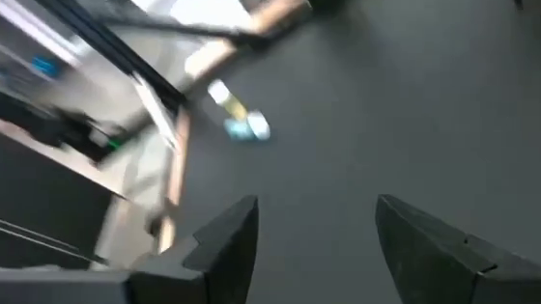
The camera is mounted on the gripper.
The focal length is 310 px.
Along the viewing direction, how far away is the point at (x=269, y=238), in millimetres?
340 mm.

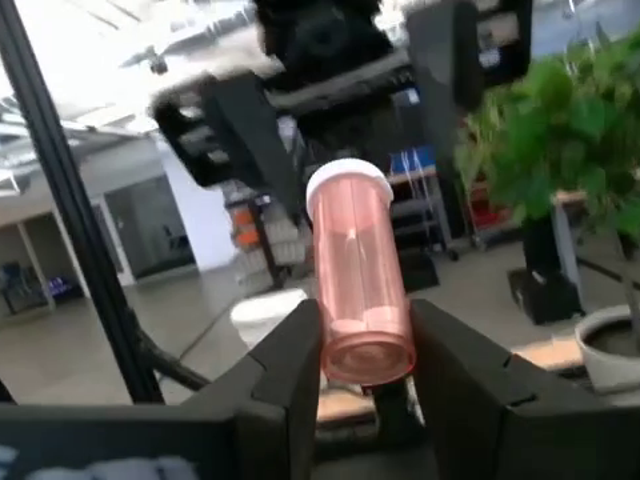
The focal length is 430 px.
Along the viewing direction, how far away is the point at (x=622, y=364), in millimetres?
432 mm.

